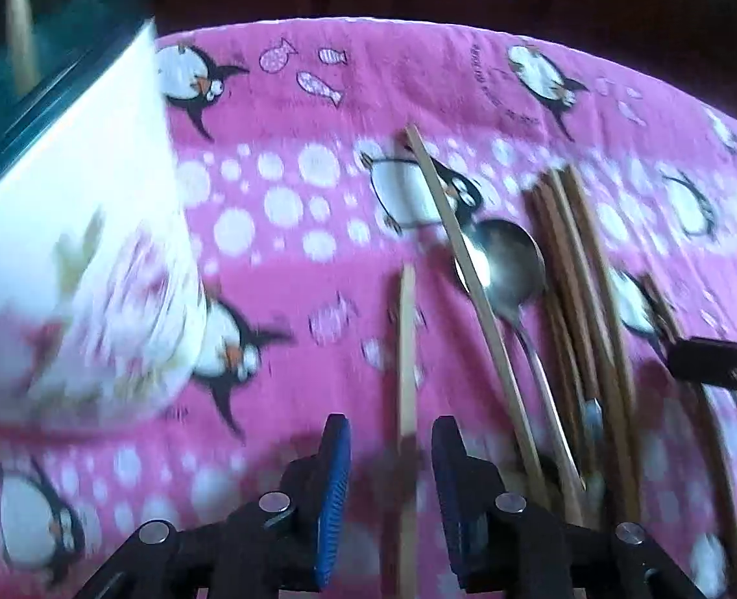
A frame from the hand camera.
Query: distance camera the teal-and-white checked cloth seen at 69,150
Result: no teal-and-white checked cloth in this image
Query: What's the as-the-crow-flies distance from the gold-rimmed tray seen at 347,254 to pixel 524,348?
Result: not found
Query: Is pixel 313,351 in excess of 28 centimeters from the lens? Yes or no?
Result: no
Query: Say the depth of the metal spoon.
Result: 16.3 centimeters
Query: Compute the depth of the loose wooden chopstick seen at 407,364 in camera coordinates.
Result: 14.1 centimeters
